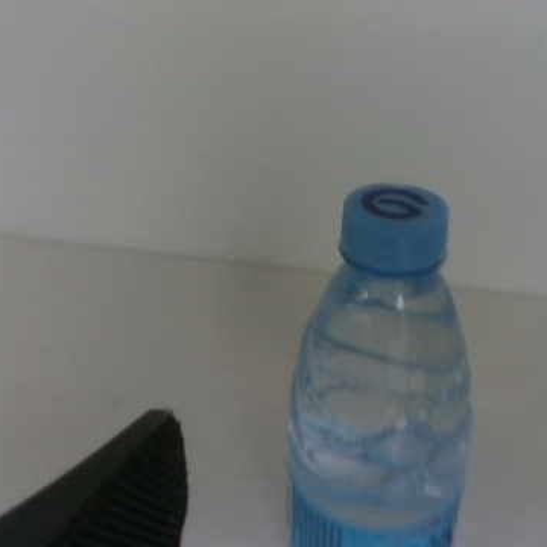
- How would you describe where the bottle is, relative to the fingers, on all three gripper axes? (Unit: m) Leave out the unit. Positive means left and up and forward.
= +0.00, -0.07, +0.10
